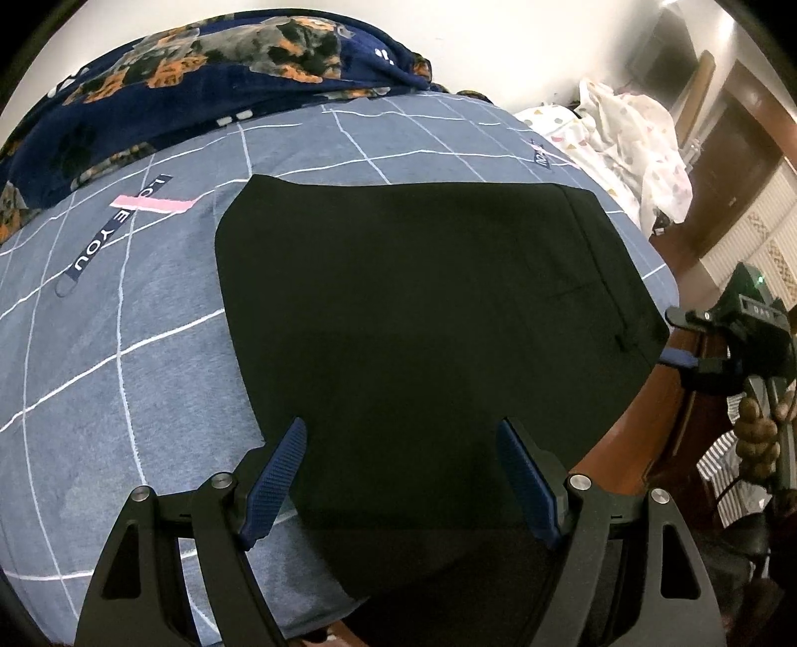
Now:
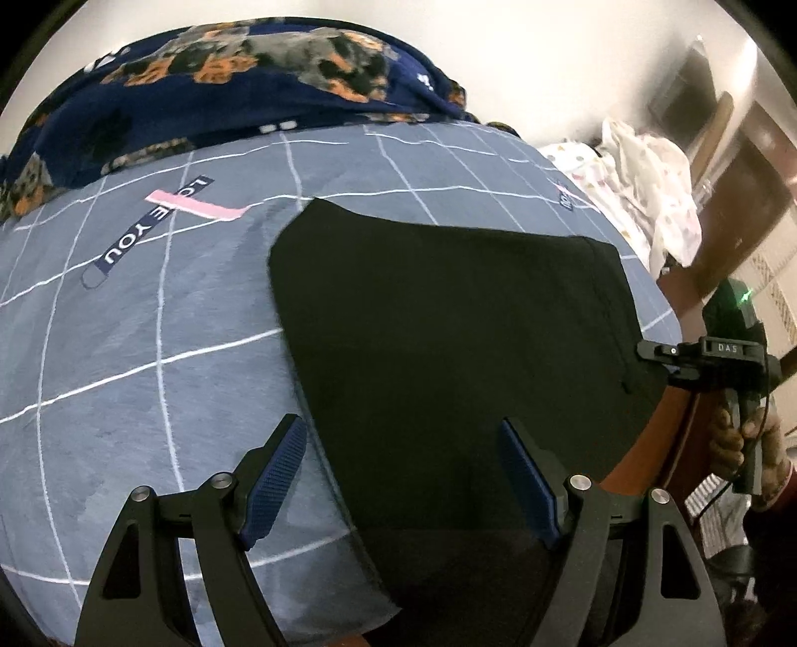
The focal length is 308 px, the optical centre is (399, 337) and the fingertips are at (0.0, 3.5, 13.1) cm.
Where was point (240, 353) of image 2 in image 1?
[190, 335]
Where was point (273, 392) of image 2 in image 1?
[220, 371]
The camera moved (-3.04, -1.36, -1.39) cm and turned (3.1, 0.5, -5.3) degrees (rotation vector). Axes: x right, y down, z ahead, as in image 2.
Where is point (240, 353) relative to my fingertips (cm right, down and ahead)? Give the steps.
In image 1: (190, 335)
Lens distortion: too large to triangulate
Depth by eye ≈ 16.5 cm
Right of the camera ≈ -9.4 cm
Down from the camera ≈ 0.9 cm
Offset = (right, down, depth) - fingertips = (-9.4, 0.9, 16.5) - (0.0, 3.5, 13.1) = (-9.4, -2.6, 3.4) cm
Between the fingers? no
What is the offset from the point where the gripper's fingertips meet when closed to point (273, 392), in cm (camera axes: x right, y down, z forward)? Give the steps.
In image 1: (220, 371)
Lens distortion: too large to triangulate
Depth by eye ≈ 16.1 cm
Right of the camera ≈ -7.1 cm
Down from the camera ≈ 3.1 cm
Offset = (right, down, depth) - fingertips = (-7.1, 3.1, 16.1) - (0.0, 3.5, 13.1) = (-7.1, -0.4, 3.0) cm
Between the fingers? no
